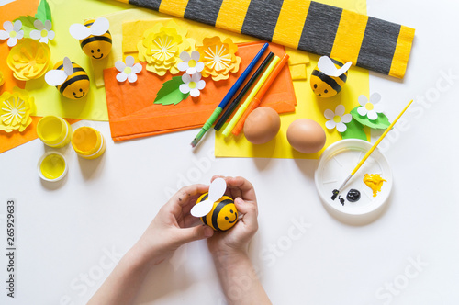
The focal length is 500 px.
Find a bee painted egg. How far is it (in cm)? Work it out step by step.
Location: (220, 213)
Opposite edges: (197, 198), (235, 223)
Apparent size = sqrt((235 - 197)^2 + (223 - 198)^2) = 45 px
Actual size ≈ 5.8 cm
Depth = focal length * actual size / apparent size = 500 * 5.8 / 45 = 64.4 cm
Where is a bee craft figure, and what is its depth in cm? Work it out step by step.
Location: (69, 79)
Opposite edges: (53, 68), (87, 92)
Apparent size = sqrt((87 - 53)^2 + (92 - 68)^2) = 42 px
Actual size ≈ 6.0 cm
Depth = focal length * actual size / apparent size = 500 * 6.0 / 42 = 71.4 cm
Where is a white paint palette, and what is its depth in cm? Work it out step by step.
Location: (341, 171)
Opposite edges: (332, 144), (373, 213)
Apparent size = sqrt((373 - 332)^2 + (213 - 144)^2) = 80 px
Actual size ≈ 11.6 cm
Depth = focal length * actual size / apparent size = 500 * 11.6 / 80 = 72.5 cm
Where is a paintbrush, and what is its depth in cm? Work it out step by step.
Location: (369, 152)
Opposite edges: (331, 198), (412, 100)
Apparent size = sqrt((412 - 331)^2 + (198 - 100)^2) = 127 px
Actual size ≈ 18.2 cm
Depth = focal length * actual size / apparent size = 500 * 18.2 / 127 = 71.7 cm
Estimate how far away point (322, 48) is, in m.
0.76
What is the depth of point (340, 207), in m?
0.72
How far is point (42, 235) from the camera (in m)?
0.73
